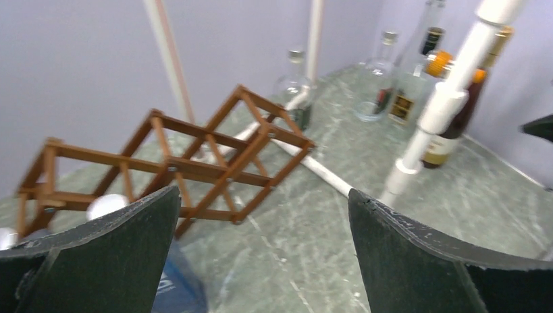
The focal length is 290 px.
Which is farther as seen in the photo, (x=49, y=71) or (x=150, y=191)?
(x=49, y=71)

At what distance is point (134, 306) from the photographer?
10.1 cm

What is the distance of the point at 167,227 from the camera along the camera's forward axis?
0.435 feet

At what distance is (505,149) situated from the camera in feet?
2.458

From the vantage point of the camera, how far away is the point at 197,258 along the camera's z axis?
0.549 metres

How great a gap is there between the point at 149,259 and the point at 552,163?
890mm

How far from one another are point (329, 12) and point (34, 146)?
79.1 cm

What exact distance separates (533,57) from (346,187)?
0.494 metres

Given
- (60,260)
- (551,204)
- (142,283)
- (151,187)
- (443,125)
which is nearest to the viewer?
(60,260)

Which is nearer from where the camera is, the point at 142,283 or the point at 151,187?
the point at 142,283

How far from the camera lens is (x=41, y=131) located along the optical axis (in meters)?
0.607

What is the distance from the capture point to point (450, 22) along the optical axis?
0.745 metres

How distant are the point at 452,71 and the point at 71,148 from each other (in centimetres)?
53.7

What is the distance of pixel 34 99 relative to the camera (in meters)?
0.563

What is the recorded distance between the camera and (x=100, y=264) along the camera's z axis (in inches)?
3.20

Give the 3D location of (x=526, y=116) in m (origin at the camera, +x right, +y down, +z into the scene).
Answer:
(0.587, -0.094, 0.680)

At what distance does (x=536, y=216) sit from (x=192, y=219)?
703 millimetres

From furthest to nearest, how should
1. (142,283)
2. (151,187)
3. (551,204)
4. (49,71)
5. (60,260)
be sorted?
(551,204), (49,71), (151,187), (142,283), (60,260)

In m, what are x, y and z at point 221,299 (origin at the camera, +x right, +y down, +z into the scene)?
(-0.096, 0.249, 0.502)

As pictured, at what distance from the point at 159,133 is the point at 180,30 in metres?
0.301

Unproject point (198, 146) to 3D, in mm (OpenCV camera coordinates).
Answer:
(-150, -19, 558)

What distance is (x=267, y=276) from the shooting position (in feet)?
1.731

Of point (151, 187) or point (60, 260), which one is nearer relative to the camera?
point (60, 260)
